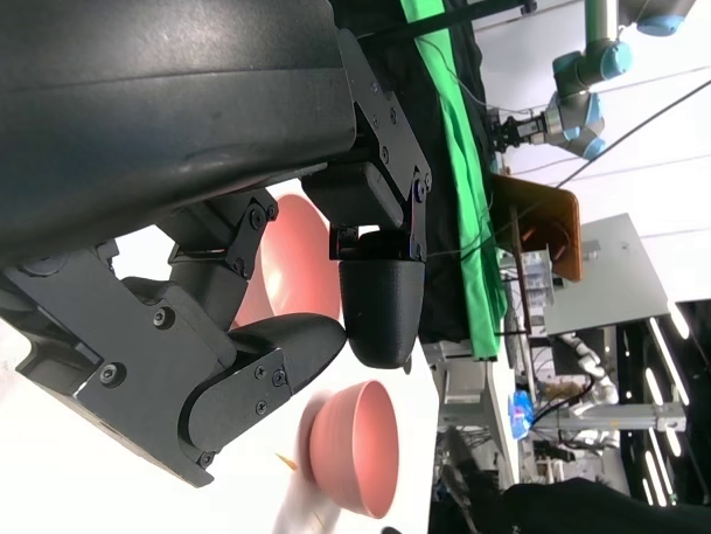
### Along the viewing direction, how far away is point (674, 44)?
Approx. 170 centimetres.

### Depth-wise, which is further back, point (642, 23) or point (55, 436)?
Point (642, 23).

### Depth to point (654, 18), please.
Approx. 150 centimetres.

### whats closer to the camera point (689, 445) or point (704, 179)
Point (704, 179).

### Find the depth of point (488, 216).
Approx. 114 centimetres.

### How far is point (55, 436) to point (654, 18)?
Approx. 194 centimetres.

